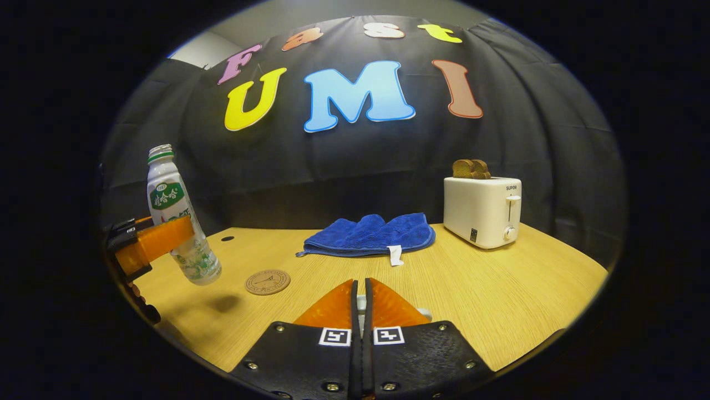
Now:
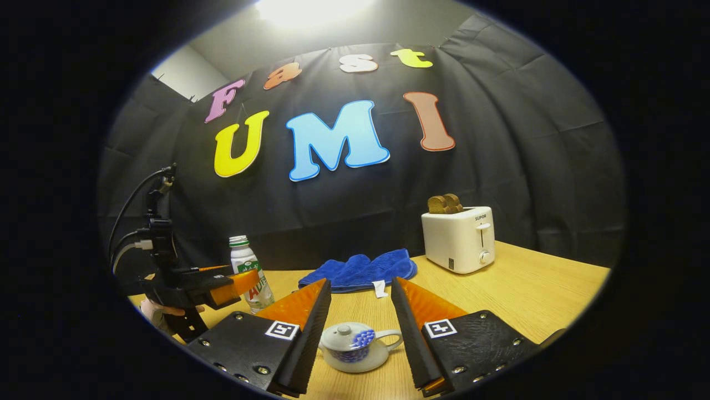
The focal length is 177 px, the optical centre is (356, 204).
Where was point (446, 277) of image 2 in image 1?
[466, 250]
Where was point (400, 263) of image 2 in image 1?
[418, 228]
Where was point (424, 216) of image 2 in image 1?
[447, 180]
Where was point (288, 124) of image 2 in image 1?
[306, 79]
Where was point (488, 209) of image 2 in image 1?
[518, 181]
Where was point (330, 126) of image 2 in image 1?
[352, 81]
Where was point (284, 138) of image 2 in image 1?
[301, 92]
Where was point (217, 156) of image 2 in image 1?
[228, 111]
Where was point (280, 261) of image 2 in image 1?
[286, 218]
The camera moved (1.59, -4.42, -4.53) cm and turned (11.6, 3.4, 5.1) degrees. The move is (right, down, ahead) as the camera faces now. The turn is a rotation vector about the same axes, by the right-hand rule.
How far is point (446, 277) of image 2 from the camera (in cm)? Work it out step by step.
Match in image 1: (466, 250)
Lens distortion: too large to triangulate
Depth by eye ≈ 35.0 cm
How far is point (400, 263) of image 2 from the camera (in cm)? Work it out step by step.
Match in image 1: (418, 228)
Lens distortion: too large to triangulate
Depth by eye ≈ 43.9 cm
